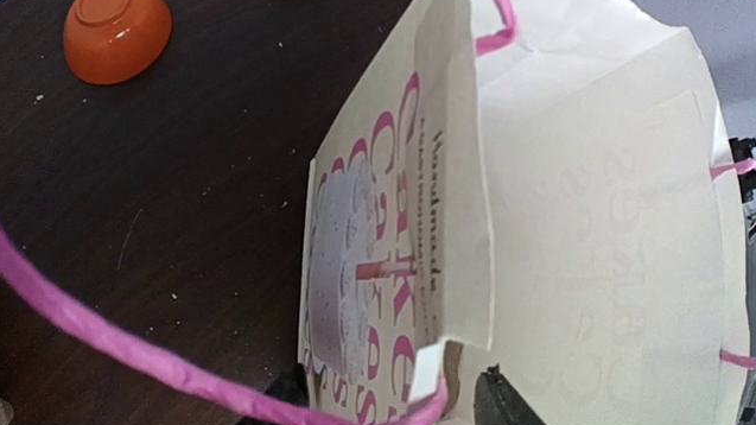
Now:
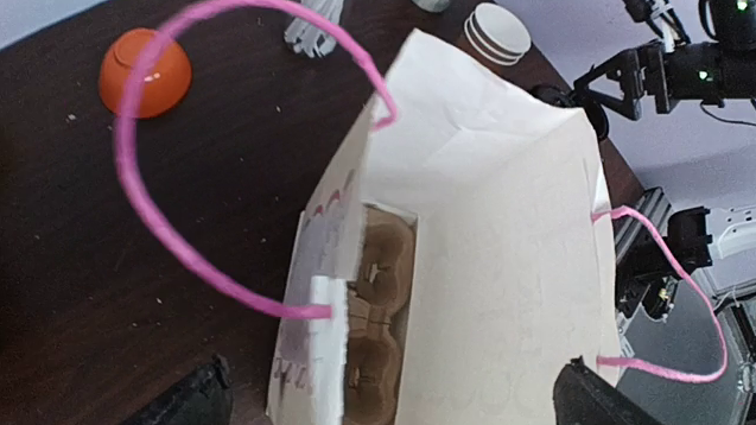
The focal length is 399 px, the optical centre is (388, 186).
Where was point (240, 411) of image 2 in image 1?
hidden
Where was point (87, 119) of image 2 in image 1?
[56, 96]
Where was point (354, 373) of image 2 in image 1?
hidden
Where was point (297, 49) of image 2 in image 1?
out of view
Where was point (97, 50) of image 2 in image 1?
[58, 13]
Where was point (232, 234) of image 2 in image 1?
[246, 202]
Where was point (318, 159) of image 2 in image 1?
[336, 98]
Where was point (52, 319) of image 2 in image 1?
[60, 339]
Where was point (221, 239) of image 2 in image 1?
[235, 210]
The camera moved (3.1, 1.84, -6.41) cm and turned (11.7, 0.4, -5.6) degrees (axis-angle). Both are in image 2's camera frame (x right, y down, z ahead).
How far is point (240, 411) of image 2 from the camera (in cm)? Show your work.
Same point in image 1: hidden, so can't triangulate
Depth ≈ 31.0 cm
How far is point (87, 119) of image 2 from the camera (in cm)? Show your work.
Same point in image 1: (56, 96)
Lens distortion: too large to triangulate
Depth ≈ 36.0 cm
